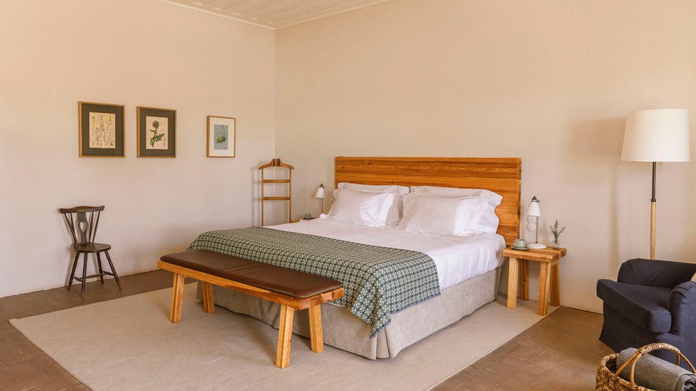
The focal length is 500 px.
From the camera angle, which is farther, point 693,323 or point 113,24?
point 113,24

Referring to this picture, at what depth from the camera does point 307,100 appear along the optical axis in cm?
621

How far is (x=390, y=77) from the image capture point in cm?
539

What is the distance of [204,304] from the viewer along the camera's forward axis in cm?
405

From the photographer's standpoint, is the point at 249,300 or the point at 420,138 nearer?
the point at 249,300

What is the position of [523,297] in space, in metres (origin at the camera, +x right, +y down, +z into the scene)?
(1.57, 0.91, 4.49)

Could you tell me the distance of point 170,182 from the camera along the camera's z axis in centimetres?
557

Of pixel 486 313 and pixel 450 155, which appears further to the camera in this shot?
pixel 450 155

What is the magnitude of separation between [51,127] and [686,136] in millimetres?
5201

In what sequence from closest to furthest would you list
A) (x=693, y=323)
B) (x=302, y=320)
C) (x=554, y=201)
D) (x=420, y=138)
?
(x=693, y=323) → (x=302, y=320) → (x=554, y=201) → (x=420, y=138)

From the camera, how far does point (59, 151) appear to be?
185 inches

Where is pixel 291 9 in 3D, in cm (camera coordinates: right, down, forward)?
(-64, -210, 567)

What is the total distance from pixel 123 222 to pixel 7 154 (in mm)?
1210

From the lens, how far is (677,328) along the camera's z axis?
9.17 ft

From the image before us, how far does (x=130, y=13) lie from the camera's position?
5113 mm

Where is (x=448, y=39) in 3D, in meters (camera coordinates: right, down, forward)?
(0.98, -1.51, 4.89)

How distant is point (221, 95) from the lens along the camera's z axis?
19.7 feet

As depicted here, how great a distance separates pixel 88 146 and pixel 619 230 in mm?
4825

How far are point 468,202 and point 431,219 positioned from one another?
1.16 feet

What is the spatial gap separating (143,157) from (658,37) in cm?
482

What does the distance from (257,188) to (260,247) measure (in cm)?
281

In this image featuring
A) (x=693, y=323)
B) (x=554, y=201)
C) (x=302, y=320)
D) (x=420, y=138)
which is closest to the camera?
(x=693, y=323)

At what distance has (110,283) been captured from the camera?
193 inches
